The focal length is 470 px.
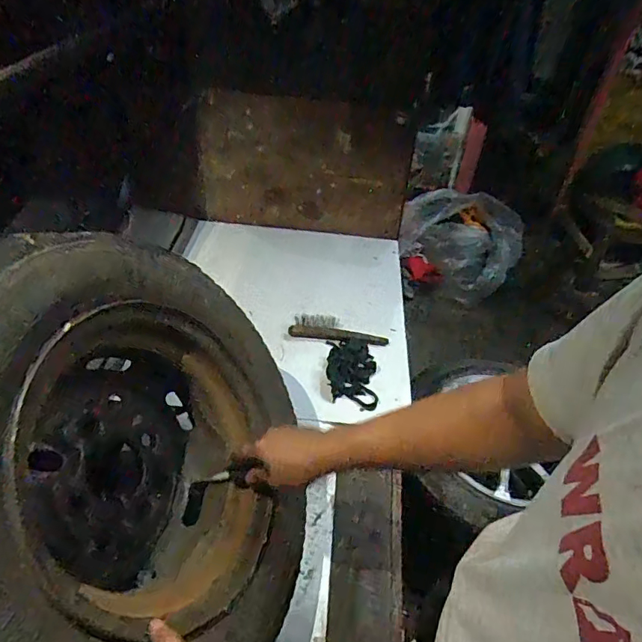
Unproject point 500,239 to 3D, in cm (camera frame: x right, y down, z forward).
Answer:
(73.1, -33.4, 192.9)

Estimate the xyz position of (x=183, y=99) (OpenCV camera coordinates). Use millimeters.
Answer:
(-299, -483, 1029)

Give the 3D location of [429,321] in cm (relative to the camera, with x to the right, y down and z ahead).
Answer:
(47.8, 0.2, 207.6)

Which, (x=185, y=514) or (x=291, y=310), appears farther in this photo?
(x=291, y=310)

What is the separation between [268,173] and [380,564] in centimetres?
93.1

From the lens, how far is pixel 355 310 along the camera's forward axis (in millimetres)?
1087

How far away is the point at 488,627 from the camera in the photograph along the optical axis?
0.31m

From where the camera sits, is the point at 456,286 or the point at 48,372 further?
the point at 456,286

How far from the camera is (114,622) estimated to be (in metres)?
0.40

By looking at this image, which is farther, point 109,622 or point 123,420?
point 123,420

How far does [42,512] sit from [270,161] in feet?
3.03

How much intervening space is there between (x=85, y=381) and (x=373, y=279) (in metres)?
0.76

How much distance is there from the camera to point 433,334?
2.12 meters

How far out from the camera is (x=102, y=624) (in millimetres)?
381

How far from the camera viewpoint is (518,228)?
6.336ft

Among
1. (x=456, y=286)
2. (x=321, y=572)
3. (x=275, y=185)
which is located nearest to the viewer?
(x=321, y=572)

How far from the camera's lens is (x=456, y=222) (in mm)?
1989

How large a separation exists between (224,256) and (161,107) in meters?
0.35

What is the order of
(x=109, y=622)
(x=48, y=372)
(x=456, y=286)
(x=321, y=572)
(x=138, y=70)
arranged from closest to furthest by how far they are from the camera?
(x=109, y=622) → (x=48, y=372) → (x=321, y=572) → (x=138, y=70) → (x=456, y=286)

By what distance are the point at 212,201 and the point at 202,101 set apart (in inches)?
11.43

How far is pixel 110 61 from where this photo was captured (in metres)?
1.00

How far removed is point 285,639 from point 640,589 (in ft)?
1.75

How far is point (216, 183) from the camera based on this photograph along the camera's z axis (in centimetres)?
122.5
